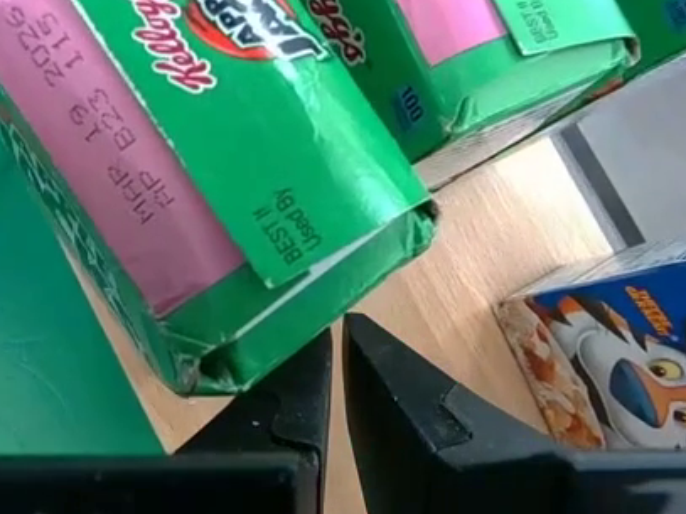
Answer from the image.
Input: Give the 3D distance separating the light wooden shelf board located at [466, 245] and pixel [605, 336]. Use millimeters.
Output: 61 mm
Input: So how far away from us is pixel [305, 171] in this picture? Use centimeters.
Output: 6.2 cm
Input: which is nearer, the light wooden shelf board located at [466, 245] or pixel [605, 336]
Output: pixel [605, 336]
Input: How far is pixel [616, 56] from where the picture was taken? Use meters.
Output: 0.088 m
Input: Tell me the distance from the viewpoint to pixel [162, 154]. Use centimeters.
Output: 5.9 cm
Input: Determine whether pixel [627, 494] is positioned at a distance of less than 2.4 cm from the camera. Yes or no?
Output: no
